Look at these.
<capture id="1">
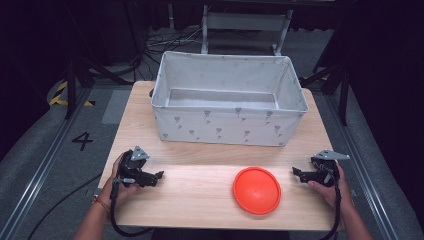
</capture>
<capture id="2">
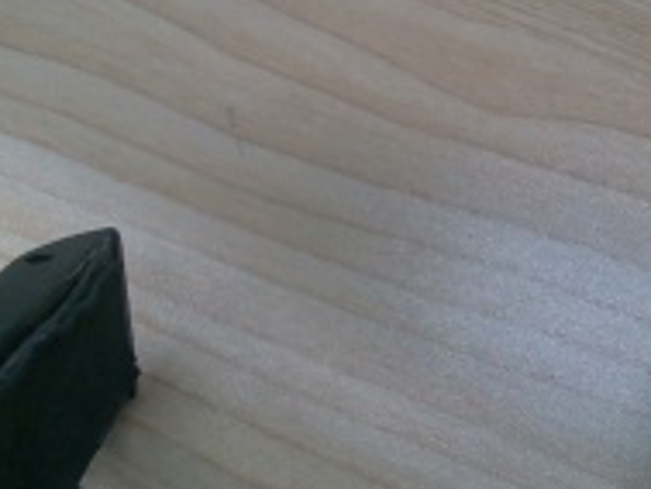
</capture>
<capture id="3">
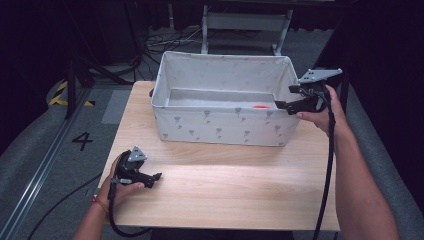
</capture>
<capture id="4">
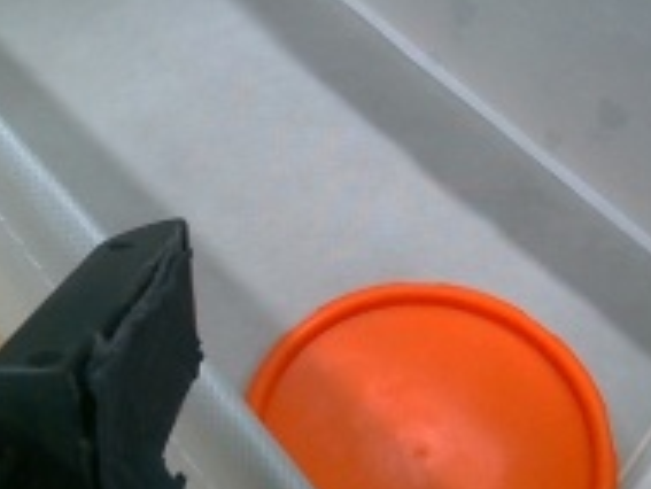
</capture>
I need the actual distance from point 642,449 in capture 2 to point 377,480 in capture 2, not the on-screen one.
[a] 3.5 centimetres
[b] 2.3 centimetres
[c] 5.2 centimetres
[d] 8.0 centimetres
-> a
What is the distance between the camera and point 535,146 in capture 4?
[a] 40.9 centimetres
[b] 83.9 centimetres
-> a
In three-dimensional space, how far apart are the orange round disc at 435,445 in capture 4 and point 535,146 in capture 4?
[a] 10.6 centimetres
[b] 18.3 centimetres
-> b
